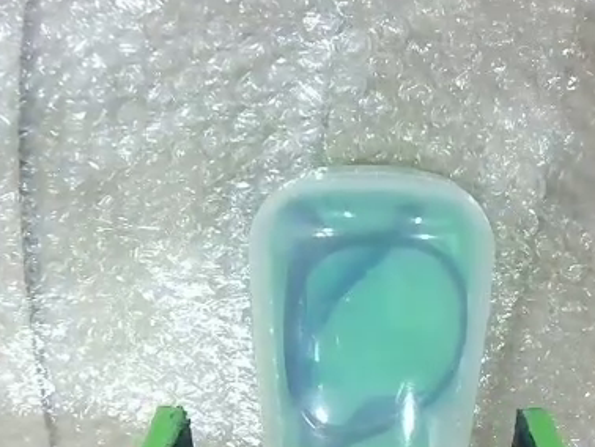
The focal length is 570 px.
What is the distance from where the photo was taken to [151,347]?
186mm

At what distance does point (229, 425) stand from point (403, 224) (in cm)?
10.0

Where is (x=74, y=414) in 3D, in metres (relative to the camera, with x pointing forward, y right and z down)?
(0.200, -0.088, 0.071)

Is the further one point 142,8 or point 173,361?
point 173,361

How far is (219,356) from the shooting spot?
0.599 ft

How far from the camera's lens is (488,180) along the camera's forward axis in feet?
0.500

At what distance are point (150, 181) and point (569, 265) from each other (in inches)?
5.03

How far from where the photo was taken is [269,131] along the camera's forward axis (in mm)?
160

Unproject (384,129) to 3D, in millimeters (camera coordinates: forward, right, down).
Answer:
(154, 24, -26)

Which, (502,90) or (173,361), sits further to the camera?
(173,361)

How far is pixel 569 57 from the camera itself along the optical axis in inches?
5.48

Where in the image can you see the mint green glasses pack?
[375, 359]

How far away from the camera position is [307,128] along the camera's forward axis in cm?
15.8

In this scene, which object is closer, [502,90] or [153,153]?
[502,90]

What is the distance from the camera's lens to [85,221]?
176 millimetres

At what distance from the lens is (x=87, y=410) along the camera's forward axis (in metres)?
0.199

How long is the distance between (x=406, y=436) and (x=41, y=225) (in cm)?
13.5
